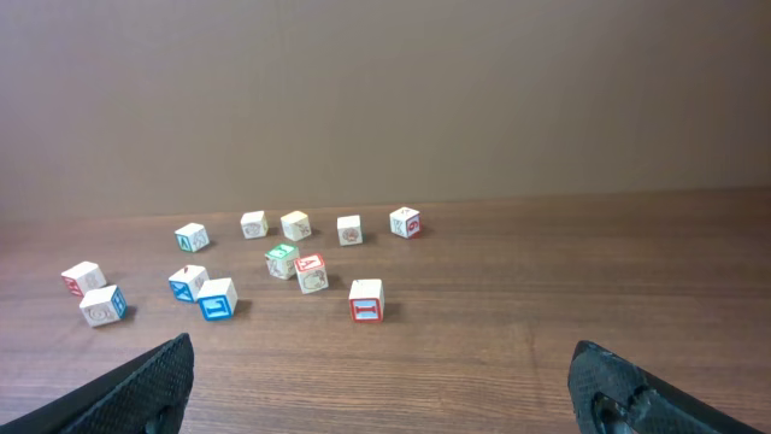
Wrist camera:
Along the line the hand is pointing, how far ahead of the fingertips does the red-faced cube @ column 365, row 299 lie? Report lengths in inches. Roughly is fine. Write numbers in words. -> nine inches
